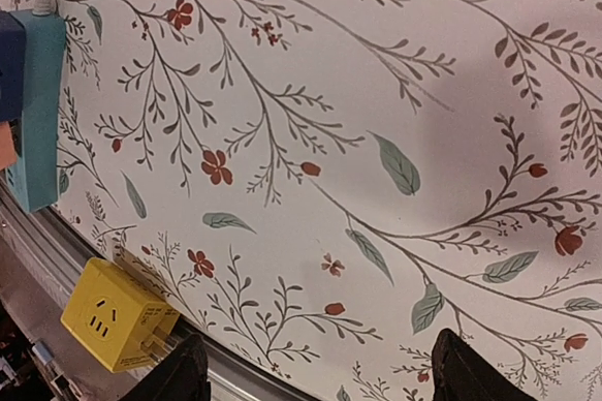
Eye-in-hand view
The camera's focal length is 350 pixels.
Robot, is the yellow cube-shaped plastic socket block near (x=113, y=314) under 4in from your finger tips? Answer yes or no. No
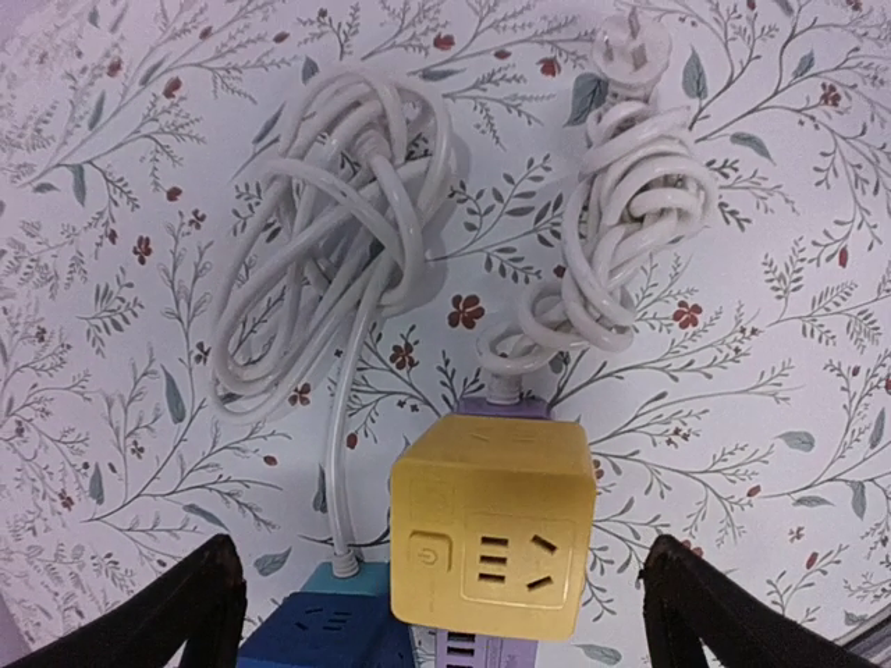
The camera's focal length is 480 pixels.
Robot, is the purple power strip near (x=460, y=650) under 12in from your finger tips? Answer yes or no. Yes
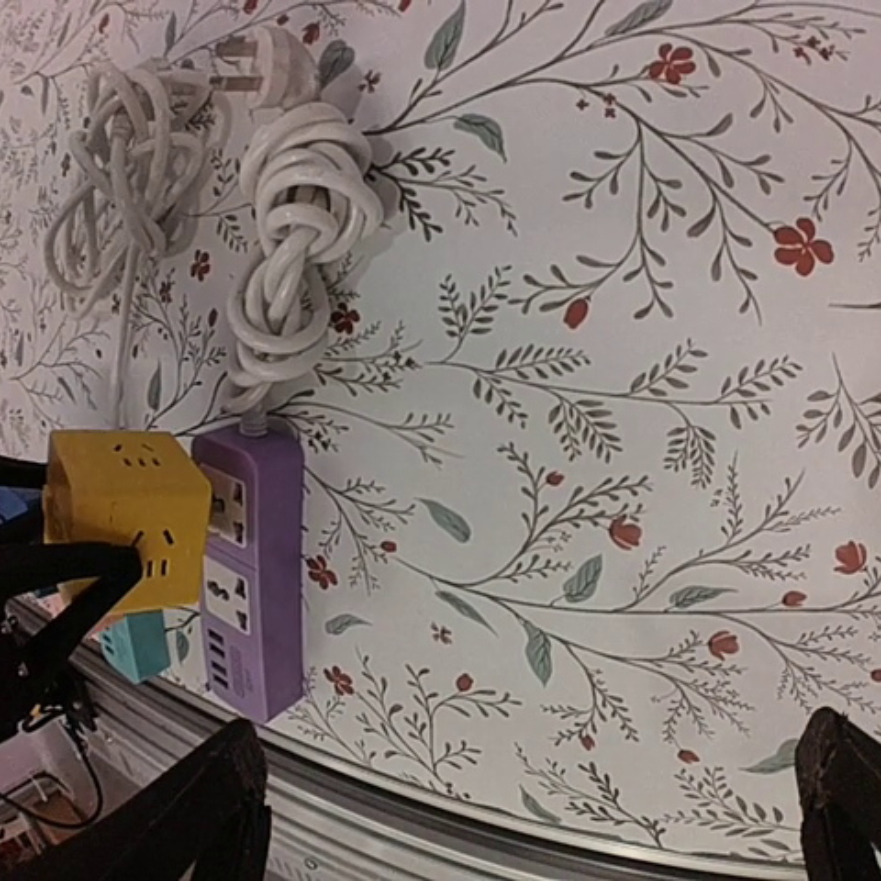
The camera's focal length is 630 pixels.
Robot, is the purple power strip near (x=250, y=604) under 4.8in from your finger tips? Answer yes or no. No
